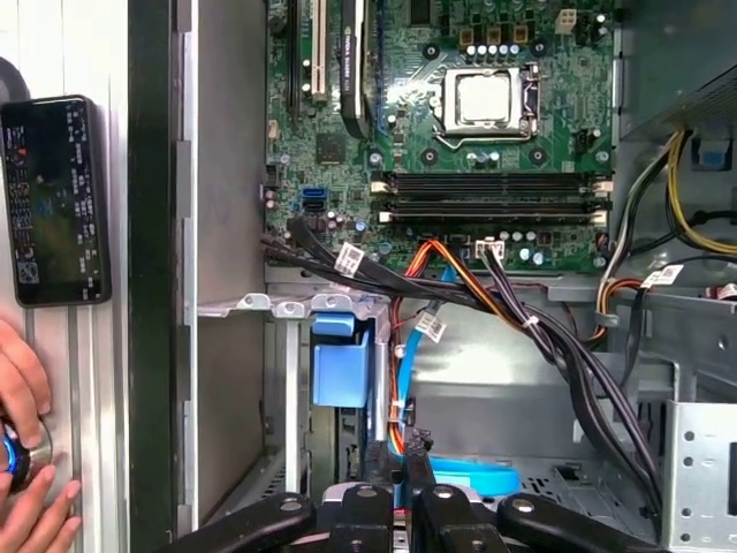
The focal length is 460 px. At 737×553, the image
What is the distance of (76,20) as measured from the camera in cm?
36.6

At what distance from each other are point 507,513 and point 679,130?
0.978 feet

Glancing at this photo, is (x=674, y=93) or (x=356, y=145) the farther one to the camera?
(x=356, y=145)

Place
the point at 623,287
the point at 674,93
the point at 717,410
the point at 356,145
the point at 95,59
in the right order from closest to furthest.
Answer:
the point at 717,410 → the point at 674,93 → the point at 623,287 → the point at 356,145 → the point at 95,59

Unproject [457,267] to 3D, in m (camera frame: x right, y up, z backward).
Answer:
(0.055, 0.008, -0.279)

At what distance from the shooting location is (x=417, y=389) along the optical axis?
348 millimetres

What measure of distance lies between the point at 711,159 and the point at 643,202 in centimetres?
5.5

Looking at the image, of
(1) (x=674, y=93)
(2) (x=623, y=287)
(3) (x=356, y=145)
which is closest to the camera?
(1) (x=674, y=93)

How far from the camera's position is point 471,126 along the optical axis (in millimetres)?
317

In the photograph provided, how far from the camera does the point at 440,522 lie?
0.096 m

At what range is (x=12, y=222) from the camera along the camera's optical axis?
0.367 metres

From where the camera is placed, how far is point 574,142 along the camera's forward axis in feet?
1.033

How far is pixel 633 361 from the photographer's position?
25.0 centimetres

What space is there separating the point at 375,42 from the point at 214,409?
247 millimetres

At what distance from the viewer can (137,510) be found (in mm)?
186

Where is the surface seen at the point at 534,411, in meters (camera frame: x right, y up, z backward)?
(0.125, -0.097, -0.339)

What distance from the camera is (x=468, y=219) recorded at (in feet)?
1.026

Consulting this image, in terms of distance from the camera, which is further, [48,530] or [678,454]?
[48,530]

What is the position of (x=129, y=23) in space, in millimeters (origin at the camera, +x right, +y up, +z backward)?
(-95, 103, -180)

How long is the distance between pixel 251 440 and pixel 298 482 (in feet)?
0.413

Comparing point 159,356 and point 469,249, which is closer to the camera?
point 159,356

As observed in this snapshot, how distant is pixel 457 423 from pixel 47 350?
0.344 m

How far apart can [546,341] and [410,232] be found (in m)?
0.114
